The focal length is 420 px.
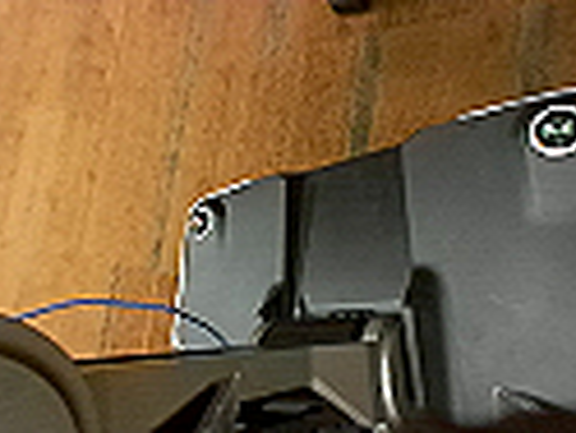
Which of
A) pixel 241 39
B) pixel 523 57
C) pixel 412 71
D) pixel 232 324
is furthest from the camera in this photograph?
pixel 241 39

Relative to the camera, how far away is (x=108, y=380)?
0.659ft

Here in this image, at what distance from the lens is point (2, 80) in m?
2.303

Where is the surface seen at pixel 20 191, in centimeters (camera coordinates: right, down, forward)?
(-119.9, -11.4, 191.1)

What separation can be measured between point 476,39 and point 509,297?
55.0 centimetres

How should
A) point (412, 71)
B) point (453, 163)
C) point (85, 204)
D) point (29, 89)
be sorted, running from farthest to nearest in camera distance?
point (29, 89) > point (85, 204) > point (412, 71) > point (453, 163)

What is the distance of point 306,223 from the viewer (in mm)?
638

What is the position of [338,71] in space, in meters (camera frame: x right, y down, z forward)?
(0.114, -0.327, 0.933)

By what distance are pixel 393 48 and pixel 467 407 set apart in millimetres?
706

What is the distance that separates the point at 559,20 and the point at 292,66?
1.835 ft

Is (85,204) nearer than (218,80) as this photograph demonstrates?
No

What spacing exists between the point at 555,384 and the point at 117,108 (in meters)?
1.500

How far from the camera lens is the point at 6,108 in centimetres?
219.7

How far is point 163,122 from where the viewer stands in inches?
51.43

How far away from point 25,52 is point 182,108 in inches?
55.98

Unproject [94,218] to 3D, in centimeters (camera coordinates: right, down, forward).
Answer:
(-66.8, 0.8, 146.2)

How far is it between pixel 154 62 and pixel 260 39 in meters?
0.473

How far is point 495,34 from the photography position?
2.421ft

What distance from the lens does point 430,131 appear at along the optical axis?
512 mm

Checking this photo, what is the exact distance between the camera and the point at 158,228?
123.1cm

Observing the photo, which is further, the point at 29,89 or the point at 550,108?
the point at 29,89

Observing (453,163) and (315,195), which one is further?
(315,195)

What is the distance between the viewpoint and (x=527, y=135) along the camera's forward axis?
17.28 inches
